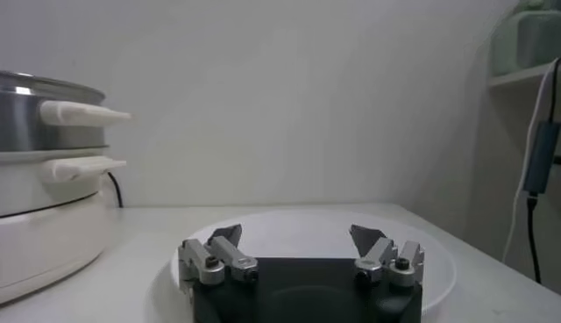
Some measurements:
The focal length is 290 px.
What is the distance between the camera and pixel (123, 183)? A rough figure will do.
0.68 m

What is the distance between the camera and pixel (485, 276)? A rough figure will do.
0.34 m

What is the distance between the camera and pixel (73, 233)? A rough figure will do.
0.34 m

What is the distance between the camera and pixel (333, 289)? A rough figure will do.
0.14 m

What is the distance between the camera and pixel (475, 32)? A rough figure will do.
0.69 m

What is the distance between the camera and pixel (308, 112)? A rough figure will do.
0.69 m

